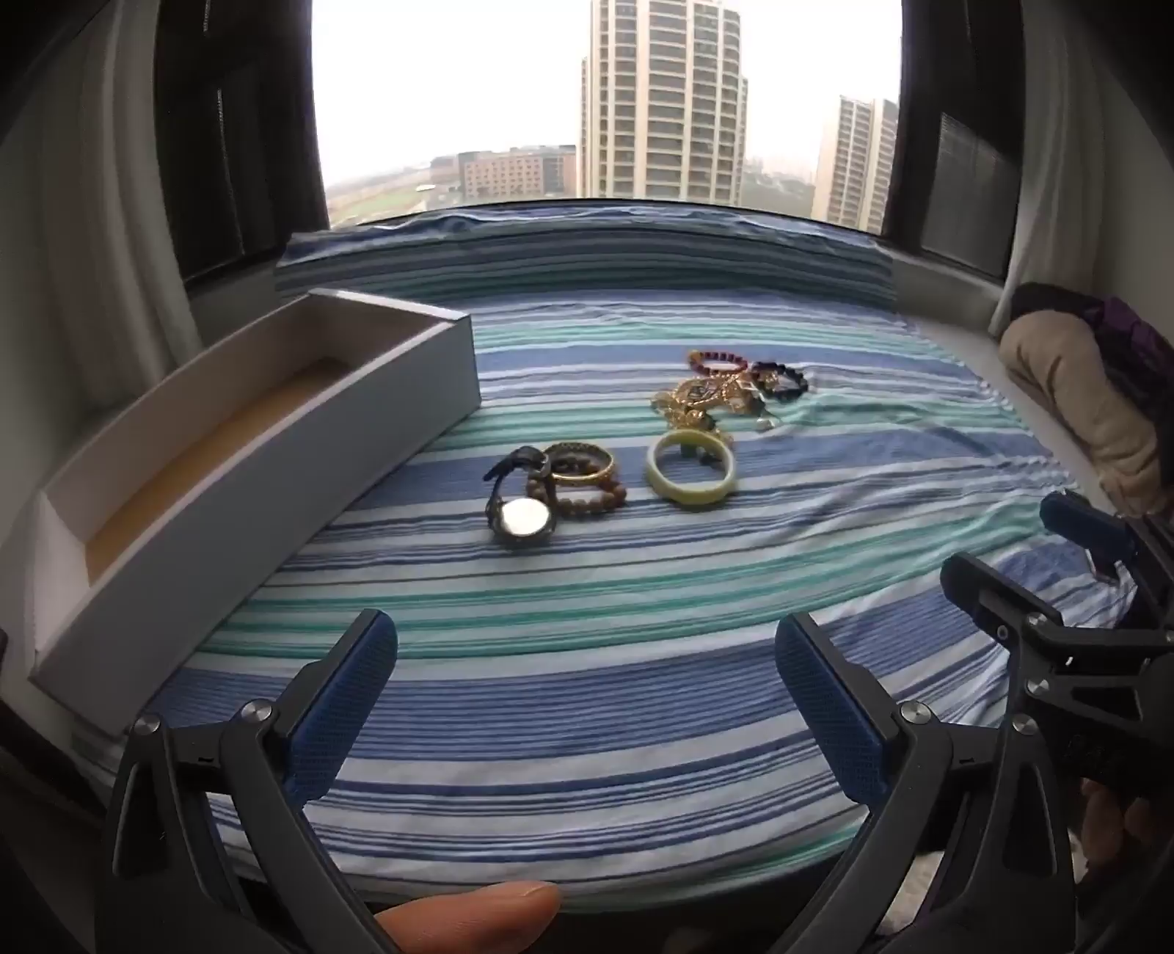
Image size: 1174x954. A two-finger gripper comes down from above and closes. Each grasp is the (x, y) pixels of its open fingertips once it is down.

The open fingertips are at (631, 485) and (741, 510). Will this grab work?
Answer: No

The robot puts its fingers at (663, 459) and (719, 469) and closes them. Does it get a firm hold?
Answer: No

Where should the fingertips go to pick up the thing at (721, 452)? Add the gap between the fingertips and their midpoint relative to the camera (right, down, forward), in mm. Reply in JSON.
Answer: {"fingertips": [[637, 456], [743, 480]], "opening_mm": 90, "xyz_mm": [87, -13, 362]}

